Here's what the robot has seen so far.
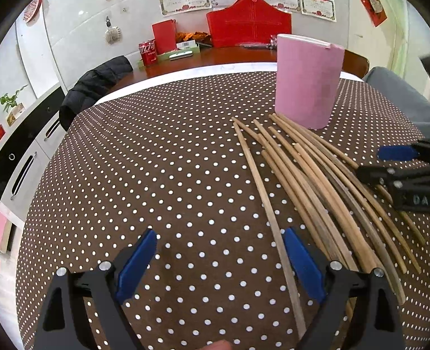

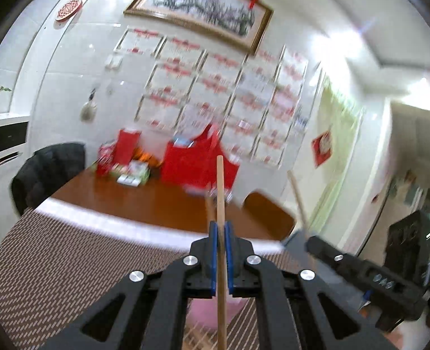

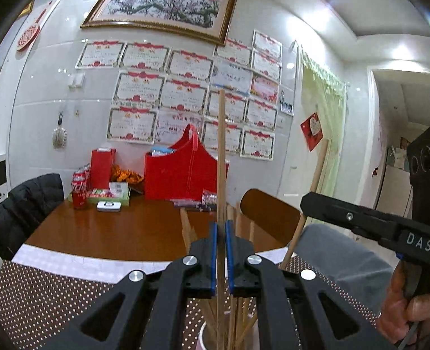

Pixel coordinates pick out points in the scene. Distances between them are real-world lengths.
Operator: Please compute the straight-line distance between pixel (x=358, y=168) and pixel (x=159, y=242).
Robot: Approximately 217.3 centimeters.
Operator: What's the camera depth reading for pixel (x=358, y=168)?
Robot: Approximately 153.5 centimeters.
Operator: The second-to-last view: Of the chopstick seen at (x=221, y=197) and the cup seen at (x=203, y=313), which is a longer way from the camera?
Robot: The cup.
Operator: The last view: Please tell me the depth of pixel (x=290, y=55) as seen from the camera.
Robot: Approximately 111.2 centimeters.
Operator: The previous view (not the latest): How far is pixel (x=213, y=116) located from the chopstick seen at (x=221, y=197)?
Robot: Approximately 98.9 centimeters.
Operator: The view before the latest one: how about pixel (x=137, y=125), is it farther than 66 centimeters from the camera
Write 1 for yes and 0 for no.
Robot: 1
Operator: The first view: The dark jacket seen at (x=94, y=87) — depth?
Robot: Approximately 46.1 centimeters.
